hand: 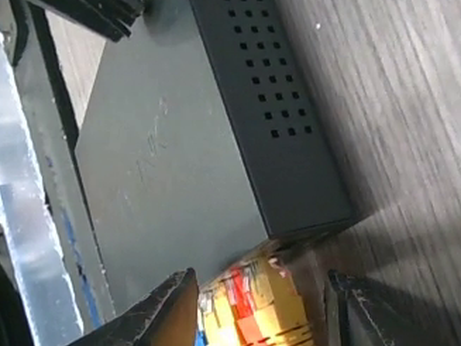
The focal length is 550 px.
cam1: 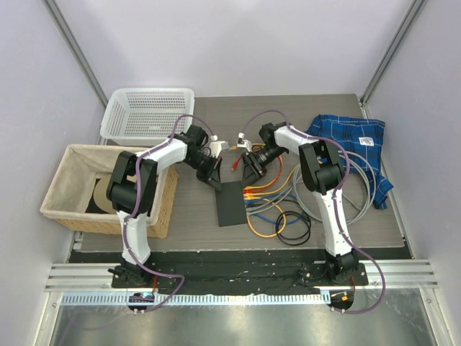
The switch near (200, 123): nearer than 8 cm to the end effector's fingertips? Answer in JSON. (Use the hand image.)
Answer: {"value": true}
